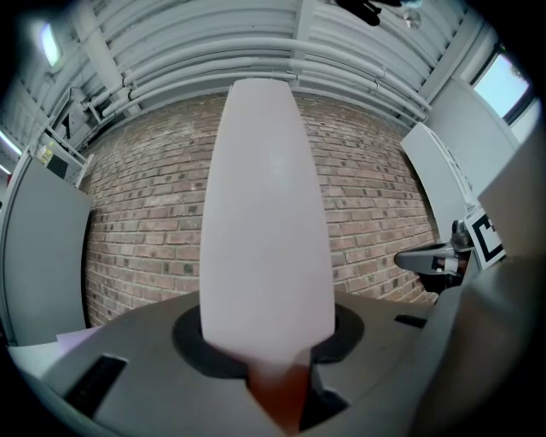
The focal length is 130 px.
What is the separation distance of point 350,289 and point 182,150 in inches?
42.02

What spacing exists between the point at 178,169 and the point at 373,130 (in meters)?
1.485

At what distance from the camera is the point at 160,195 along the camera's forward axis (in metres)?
0.498

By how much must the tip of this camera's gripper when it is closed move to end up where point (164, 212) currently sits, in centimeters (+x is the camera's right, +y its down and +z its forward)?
(-49.0, -7.6, 36.5)

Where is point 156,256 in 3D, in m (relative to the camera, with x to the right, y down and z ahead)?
(-0.479, 0.159, 0.415)

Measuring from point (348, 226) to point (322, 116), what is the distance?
33.24 inches

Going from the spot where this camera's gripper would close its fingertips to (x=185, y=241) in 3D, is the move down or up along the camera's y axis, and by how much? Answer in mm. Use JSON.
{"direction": "down", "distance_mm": 41}

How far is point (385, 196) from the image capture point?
0.594 m

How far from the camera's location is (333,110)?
0.847 m

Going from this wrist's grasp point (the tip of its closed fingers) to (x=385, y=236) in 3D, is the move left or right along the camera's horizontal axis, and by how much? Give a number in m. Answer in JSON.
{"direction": "right", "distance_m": 0.550}

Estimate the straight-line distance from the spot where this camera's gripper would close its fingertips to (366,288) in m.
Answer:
0.566

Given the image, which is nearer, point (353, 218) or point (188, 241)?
point (188, 241)

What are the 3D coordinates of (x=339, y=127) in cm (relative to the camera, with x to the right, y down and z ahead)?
(47.9, -65.2, 75.5)

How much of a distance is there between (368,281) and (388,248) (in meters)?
0.204

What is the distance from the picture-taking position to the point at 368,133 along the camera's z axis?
2.589 ft

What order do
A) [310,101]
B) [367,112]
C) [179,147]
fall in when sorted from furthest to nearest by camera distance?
[367,112]
[310,101]
[179,147]

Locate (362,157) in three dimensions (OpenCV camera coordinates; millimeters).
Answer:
(565, -383, 673)

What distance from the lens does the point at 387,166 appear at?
0.686 meters

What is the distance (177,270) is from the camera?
0.410m

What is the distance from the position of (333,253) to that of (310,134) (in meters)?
0.686

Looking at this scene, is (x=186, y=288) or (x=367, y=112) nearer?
(x=186, y=288)

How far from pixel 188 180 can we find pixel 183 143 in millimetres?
297

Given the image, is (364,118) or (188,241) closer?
(188,241)

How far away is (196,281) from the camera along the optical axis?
1.333ft

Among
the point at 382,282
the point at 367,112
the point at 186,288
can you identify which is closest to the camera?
the point at 186,288

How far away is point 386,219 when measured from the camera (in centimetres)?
54.7

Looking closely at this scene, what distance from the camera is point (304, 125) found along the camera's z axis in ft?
2.360
